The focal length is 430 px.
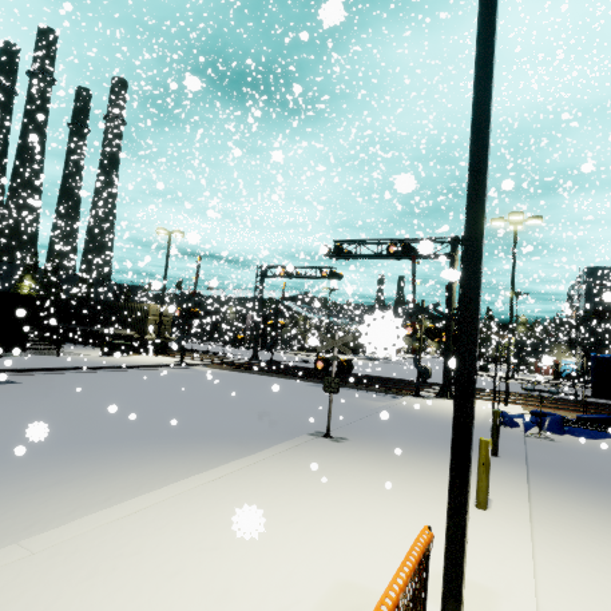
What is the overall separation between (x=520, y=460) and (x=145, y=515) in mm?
9320

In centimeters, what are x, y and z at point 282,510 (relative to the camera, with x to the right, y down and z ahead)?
(-35, 315, 658)

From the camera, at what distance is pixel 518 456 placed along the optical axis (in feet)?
37.5

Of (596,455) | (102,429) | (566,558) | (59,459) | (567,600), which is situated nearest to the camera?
(567,600)

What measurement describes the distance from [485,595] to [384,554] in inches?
48.1

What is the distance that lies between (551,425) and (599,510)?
8752 mm

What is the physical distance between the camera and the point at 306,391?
22951mm

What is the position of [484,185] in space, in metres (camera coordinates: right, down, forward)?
(1.73, -1.16, 4.14)

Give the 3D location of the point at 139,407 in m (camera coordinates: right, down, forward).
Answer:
(-5.71, 3.52, 14.71)

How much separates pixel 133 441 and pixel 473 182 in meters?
9.72

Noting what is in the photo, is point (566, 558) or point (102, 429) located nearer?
point (566, 558)

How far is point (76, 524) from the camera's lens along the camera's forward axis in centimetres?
546

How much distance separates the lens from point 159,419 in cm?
1318

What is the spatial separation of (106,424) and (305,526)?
805 cm

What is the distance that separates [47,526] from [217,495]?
2370mm

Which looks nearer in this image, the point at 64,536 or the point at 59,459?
the point at 64,536

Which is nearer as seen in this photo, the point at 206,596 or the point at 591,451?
the point at 206,596

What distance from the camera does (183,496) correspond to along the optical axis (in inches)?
266

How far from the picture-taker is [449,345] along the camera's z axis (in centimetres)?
2320

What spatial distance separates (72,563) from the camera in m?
4.66

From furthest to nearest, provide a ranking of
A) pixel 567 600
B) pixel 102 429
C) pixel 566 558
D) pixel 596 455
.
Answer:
pixel 596 455, pixel 102 429, pixel 566 558, pixel 567 600

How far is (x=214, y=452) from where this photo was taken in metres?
10.2

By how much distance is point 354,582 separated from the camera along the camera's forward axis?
4.79 metres
